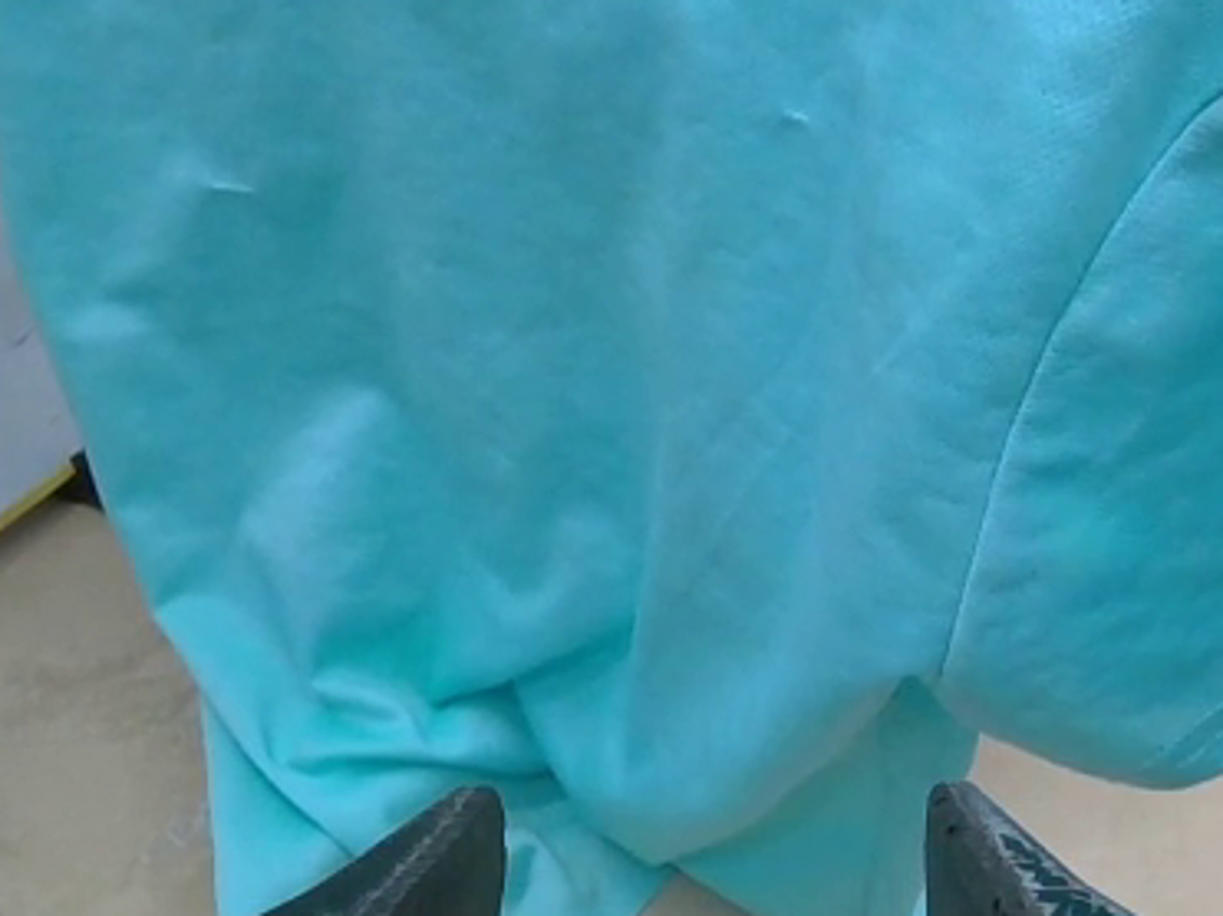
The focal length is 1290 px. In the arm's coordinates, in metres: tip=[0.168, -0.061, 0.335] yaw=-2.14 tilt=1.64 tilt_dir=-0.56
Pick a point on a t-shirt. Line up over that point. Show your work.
T-shirt: pixel (720, 304)
Spot straight below the gripper: below the image
Offset right in the image ≈ -0.003 m
Offset up in the image ≈ 0.171 m
Image right, in the arm's axes = (cos(yaw), sin(yaw)) = (cos(-2.14), sin(-2.14)) = (-0.539, -0.842)
Image up, in the arm's axes = (-sin(yaw), cos(yaw)) = (0.842, -0.539)
Move = offset right * image right + offset up * image up = -0.003 * (-0.539, -0.842) + 0.171 * (0.842, -0.539) = (0.146, -0.090) m
Goal = tip + move = (0.168, -0.061) + (0.146, -0.090) = (0.314, -0.151) m
Length of the move = sqrt(0.146^2 + (-0.090)^2) = 0.172 m
Lined up already (within 0.02 m)? 0.172 >= 0.02, so no
